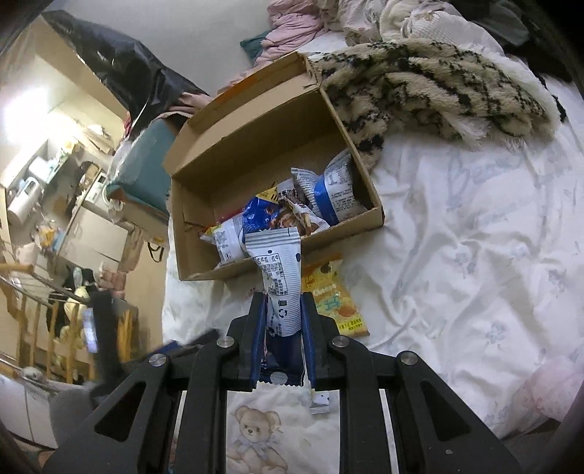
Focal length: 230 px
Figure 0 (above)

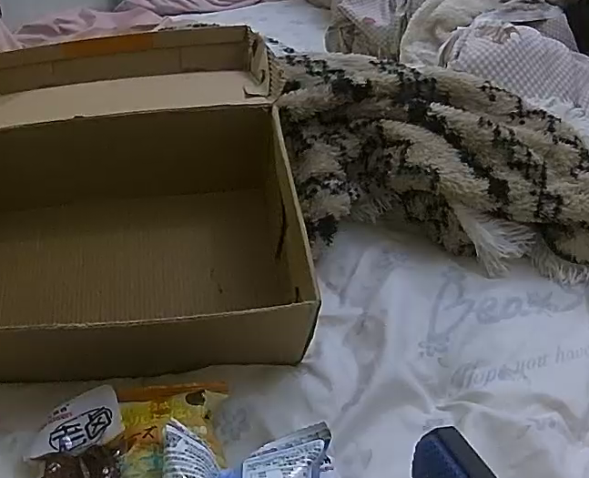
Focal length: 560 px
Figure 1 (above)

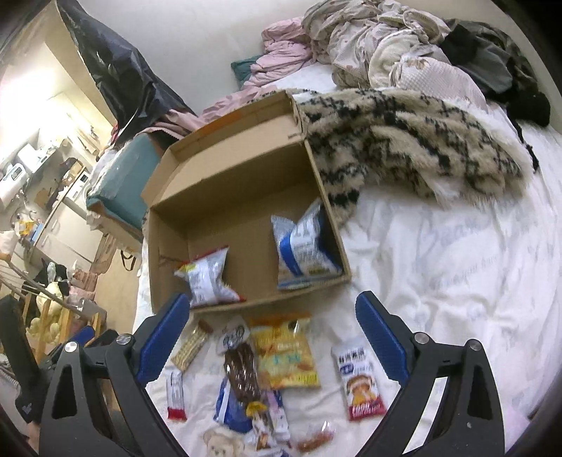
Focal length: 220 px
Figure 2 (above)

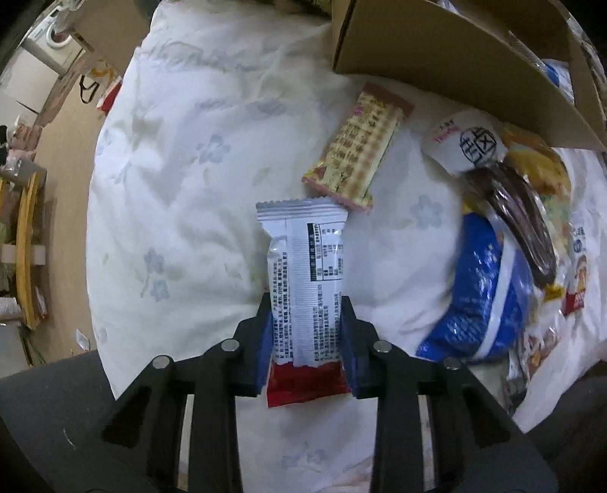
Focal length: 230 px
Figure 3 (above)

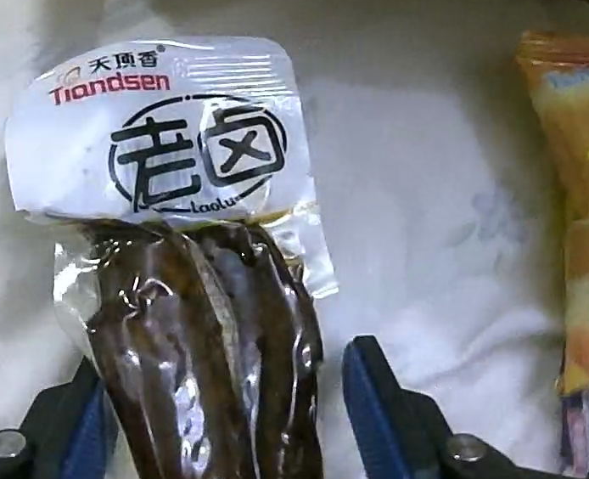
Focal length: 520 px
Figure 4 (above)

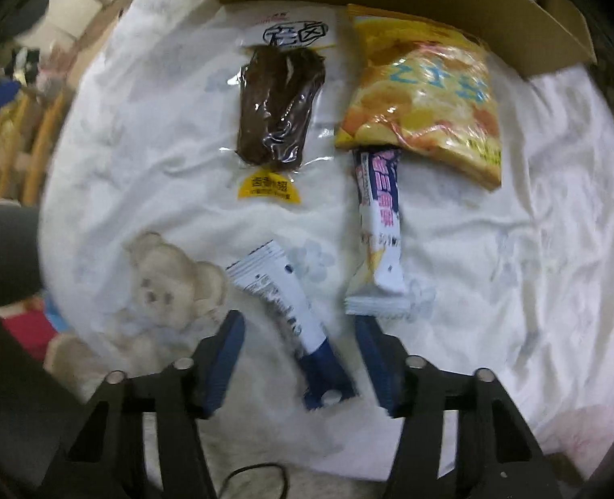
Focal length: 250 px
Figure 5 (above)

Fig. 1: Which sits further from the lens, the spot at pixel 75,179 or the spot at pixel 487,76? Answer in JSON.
{"value": "spot at pixel 487,76"}

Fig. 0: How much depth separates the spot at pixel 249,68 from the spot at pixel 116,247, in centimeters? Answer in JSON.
{"value_cm": 98.5}

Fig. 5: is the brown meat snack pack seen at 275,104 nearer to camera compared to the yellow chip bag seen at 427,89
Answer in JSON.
{"value": false}

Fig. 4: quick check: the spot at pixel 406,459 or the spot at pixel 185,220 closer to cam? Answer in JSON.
{"value": "spot at pixel 406,459"}

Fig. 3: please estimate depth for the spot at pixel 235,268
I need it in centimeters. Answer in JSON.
{"value_cm": 12.1}

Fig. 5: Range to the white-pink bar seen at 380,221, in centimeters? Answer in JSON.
{"value_cm": 10.8}

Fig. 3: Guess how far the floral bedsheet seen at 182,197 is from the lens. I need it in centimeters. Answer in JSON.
{"value_cm": 12.3}

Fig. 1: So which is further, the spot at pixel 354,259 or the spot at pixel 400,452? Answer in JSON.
{"value": "spot at pixel 354,259"}

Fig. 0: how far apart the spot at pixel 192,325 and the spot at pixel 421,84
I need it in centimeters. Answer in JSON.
{"value_cm": 53.9}

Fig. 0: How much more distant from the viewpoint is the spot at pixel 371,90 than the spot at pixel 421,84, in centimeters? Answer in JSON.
{"value_cm": 6.5}

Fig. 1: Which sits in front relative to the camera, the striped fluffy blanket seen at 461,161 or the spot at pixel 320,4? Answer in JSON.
{"value": "striped fluffy blanket seen at 461,161"}

